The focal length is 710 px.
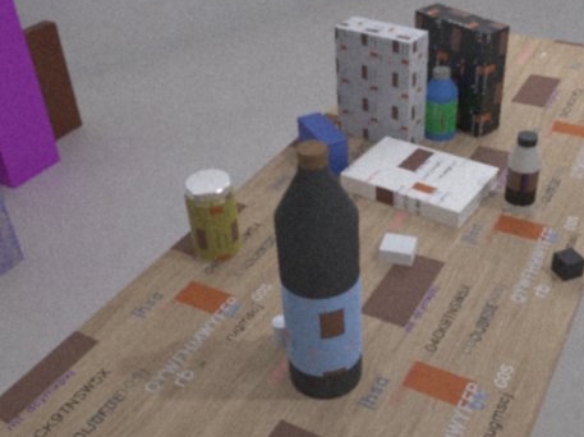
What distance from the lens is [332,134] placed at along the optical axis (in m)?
1.200

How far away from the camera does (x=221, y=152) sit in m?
2.756

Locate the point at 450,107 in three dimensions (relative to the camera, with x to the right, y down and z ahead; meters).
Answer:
(0.285, -0.199, 1.259)

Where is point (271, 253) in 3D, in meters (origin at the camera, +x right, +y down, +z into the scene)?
(-0.030, 0.052, 1.060)

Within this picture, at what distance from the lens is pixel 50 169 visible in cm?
274.1

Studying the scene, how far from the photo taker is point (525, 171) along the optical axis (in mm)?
1048

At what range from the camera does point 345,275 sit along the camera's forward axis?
0.731 meters

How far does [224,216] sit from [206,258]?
0.079 m

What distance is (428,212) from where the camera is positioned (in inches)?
43.16

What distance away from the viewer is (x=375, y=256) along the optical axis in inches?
40.81

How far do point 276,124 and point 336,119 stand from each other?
154.1 cm

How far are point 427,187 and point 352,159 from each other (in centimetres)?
19.0

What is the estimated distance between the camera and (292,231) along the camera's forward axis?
70.0 cm

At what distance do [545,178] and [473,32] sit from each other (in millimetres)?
277

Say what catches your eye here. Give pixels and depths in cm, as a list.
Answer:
- box [381,79]: 122.9 cm
- block [568,265]: 94.2 cm
- jar [212,215]: 100.0 cm
- bottle [320,277]: 72.1 cm
